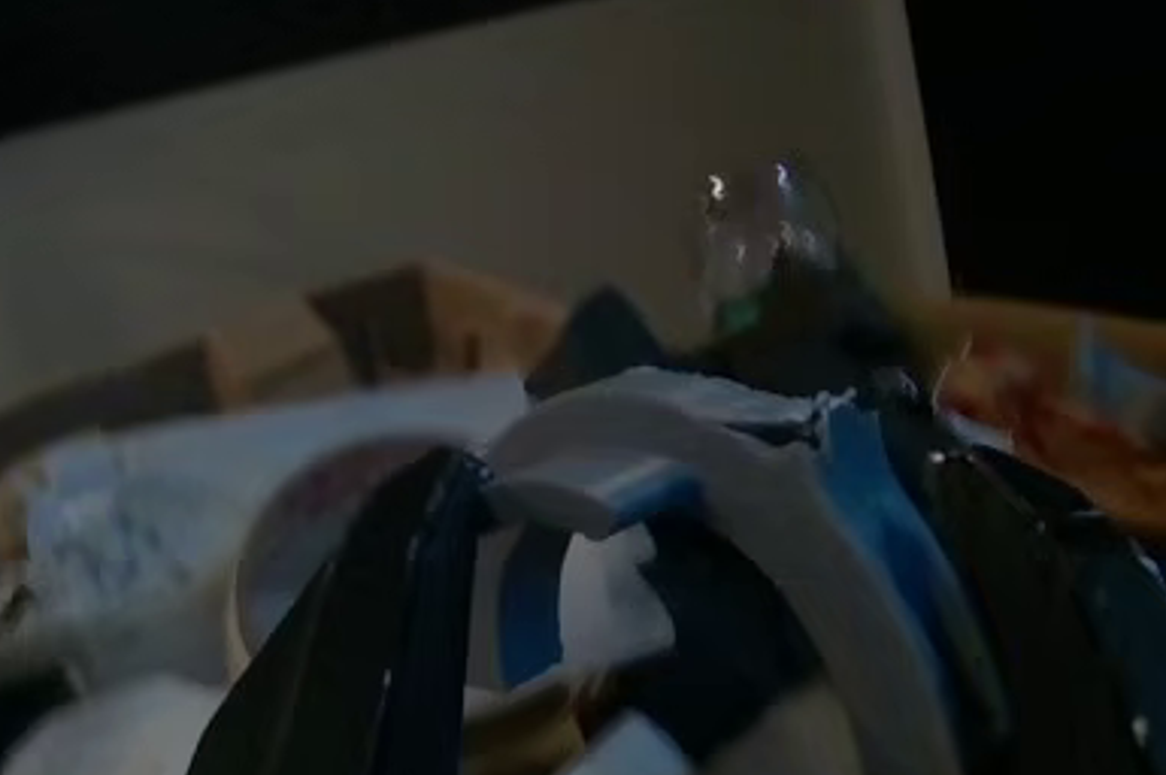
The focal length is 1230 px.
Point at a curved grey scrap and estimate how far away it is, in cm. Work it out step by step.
Pixel: (649, 440)
Edges: (580, 390), (999, 690)
Apparent size = sqrt((999 - 580)^2 + (690 - 390)^2) = 515 px
True size: about 4.2 cm
Depth = focal length * true size / apparent size = 1230 * 4.2 / 515 = 10.0 cm
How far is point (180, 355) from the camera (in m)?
0.419
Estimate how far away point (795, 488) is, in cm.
9.3
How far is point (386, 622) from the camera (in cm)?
8.0
